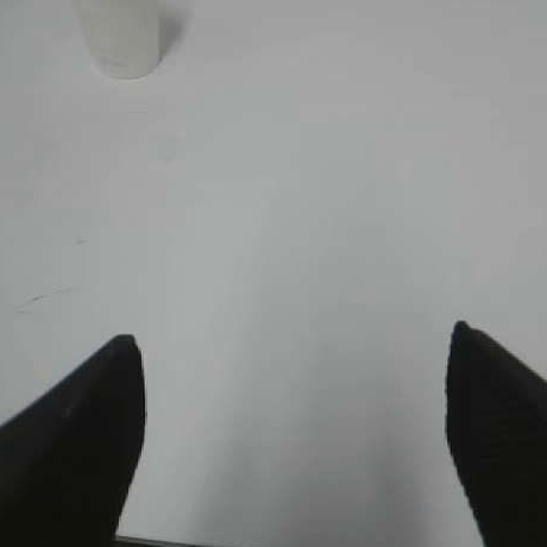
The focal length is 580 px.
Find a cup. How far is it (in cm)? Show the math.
Location: (118, 25)
Edge pixels: (82, 29), (158, 29)
Size in the image = 158 - 82 = 76 px
Real size ≈ 5.6 cm
Depth = focal length * real size / size in the image = 580 * 5.6 / 76 = 42.7 cm
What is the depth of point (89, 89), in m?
0.462
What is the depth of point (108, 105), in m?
0.454
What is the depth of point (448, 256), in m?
0.394
